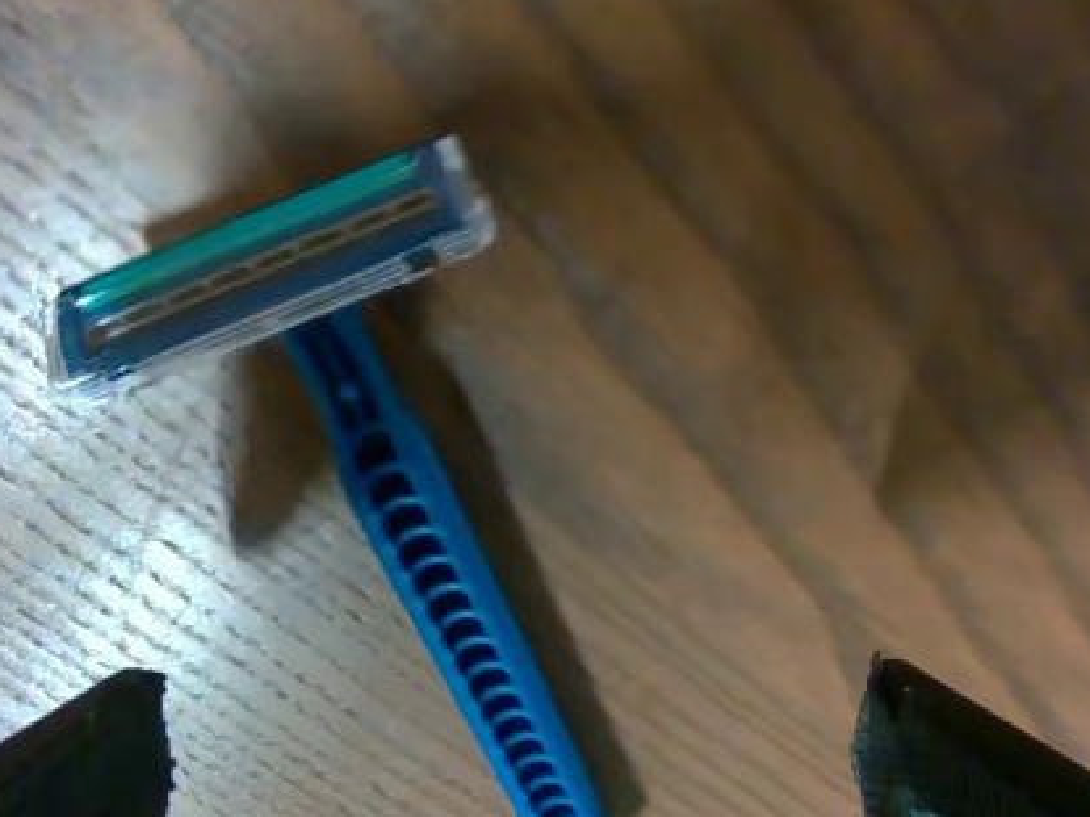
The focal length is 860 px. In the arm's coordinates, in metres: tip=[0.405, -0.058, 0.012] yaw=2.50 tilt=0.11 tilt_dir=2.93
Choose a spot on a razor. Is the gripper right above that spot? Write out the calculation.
Razor: pixel (397, 497)
Where the gripper would land: (476, 627)
Gap right in the image ≈ -0.009 m
Gap up in the image ≈ 0.019 m
Image right, in the arm's axes = (cos(yaw), sin(yaw)) = (cos(2.50), sin(2.50)) = (-0.801, 0.598)
Image up, in the arm's axes = (-sin(yaw), cos(yaw)) = (-0.598, -0.801)
Move = gap right × image right + gap up × image up = -0.009 × (-0.801, 0.598) + 0.019 × (-0.598, -0.801) = (-0.004, -0.021) m
Target = tip + move = (0.405, -0.058) + (-0.004, -0.021) = (0.401, -0.079) m
Length of the move = √((-0.004)² + (-0.021)²) = 0.021 m
Lined up (within 0.02 m)? 0.021 ≥ 0.02, so no
